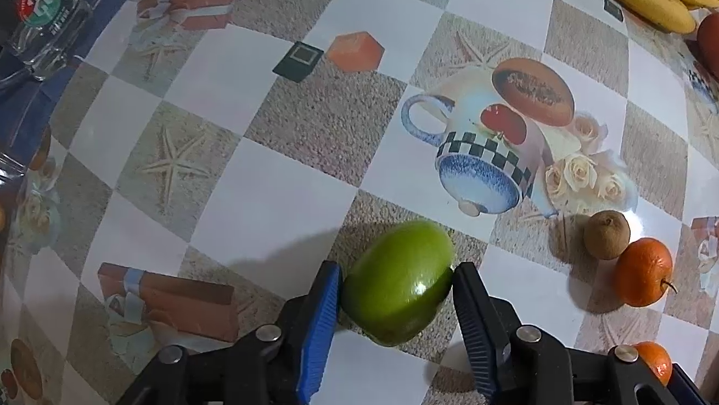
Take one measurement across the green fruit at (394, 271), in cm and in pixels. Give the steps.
Physical size ≈ 3.4 cm
Edges: (369, 246), (436, 313)
Size in pixels = √((436 - 369)² + (313 - 246)²) = 95 px
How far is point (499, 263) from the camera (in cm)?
15.3
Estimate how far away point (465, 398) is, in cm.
13.4
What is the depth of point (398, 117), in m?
0.169
